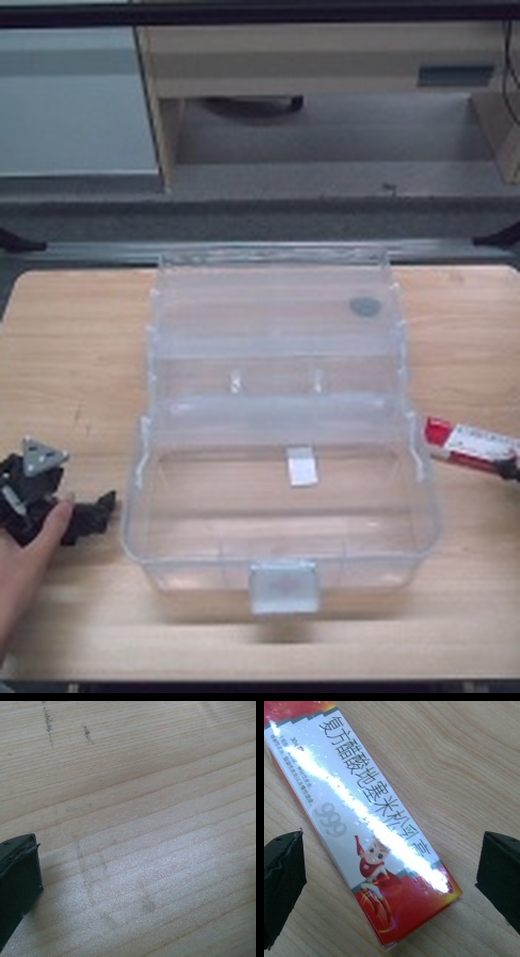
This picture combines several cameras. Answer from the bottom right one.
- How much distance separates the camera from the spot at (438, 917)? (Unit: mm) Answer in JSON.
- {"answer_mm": 121}
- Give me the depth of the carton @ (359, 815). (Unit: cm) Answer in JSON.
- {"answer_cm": 10.3}
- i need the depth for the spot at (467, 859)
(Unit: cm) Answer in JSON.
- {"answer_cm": 13.0}
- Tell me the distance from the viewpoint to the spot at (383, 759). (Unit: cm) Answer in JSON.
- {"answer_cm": 13.8}
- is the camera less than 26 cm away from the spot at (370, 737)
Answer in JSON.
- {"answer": true}
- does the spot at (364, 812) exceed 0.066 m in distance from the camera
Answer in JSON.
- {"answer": true}
